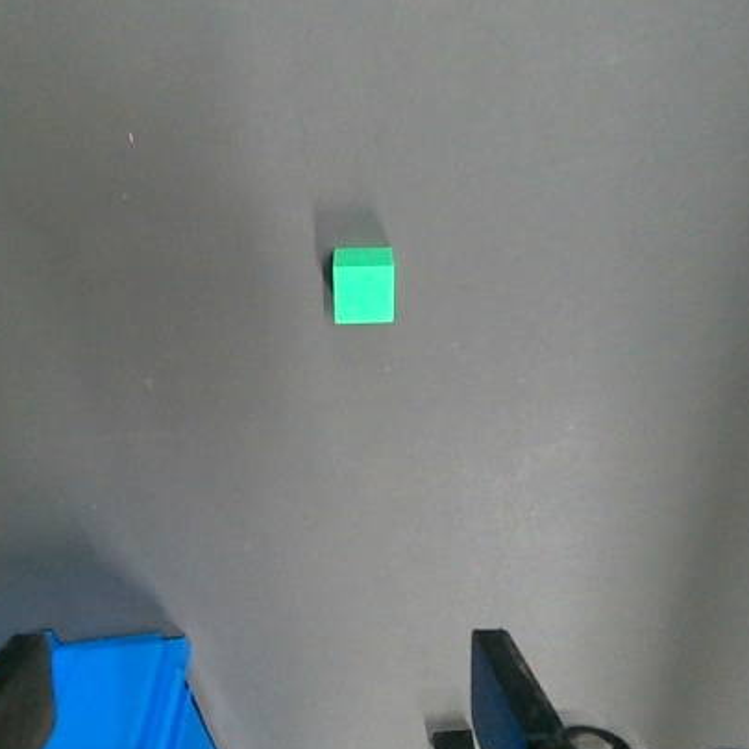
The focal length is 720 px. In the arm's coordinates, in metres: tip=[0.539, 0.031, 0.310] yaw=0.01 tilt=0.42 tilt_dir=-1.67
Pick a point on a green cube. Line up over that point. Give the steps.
Green cube: at (365, 285)
Going straight down, the gripper lands at: (313, 259)
Offset right in the picture ≈ 0.031 m
Offset up in the picture ≈ -0.006 m
Picture right, in the arm's axes = (cos(yaw), sin(yaw)) = (cos(0.01), sin(0.01)) = (1.000, 0.010)
Picture up, in the arm's axes = (-sin(yaw), cos(yaw)) = (-0.010, 1.000)
Move = offset right × picture right + offset up × picture up = 0.031 × (1.000, 0.010) + (-0.006) × (-0.010, 1.000) = (0.031, -0.006) m
New position = tip + move = (0.539, 0.031) + (0.031, -0.006) = (0.570, 0.025) m
Length of the move = √(0.031² + (-0.006)²) = 0.032 m
Lined up before the move (within 0.02 m)? 0.032 ≥ 0.02, so no
